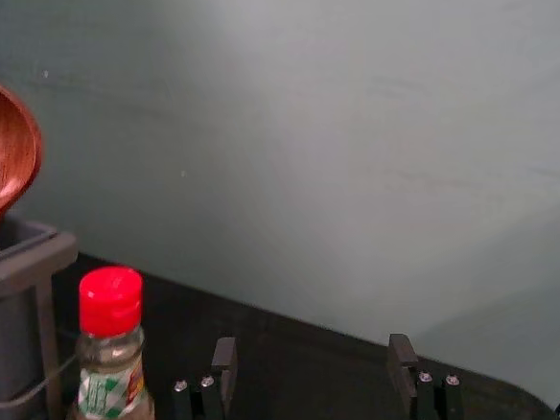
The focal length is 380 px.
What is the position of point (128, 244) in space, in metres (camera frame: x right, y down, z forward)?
(-0.344, 0.078, 0.865)

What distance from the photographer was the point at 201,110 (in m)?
0.719

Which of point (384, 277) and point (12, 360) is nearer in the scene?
point (12, 360)

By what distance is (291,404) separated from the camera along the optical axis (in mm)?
339

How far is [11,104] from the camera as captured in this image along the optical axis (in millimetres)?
216

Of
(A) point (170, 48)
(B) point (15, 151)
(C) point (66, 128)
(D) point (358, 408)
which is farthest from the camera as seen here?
(C) point (66, 128)

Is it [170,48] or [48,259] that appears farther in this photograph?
[170,48]

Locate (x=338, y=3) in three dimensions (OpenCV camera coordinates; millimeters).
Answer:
(95, -334, 603)

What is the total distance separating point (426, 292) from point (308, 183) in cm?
31.1

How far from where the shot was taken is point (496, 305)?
0.694 metres

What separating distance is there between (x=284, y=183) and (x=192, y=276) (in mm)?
314

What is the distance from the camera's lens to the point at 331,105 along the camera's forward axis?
0.657 meters

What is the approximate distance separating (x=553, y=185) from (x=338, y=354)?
1.560ft

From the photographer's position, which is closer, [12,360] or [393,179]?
[12,360]

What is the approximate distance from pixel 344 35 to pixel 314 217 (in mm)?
324

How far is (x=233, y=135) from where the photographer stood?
2.362 ft

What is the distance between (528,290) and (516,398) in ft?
1.156

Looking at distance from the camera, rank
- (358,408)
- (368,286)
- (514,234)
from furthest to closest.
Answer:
(368,286), (514,234), (358,408)

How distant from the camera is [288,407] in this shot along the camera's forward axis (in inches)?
13.20

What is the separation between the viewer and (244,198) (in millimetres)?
757

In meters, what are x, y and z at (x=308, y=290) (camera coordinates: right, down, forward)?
(0.059, 0.167, 0.789)

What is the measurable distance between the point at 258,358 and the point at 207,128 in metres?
0.477

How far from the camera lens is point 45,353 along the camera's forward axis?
218 millimetres
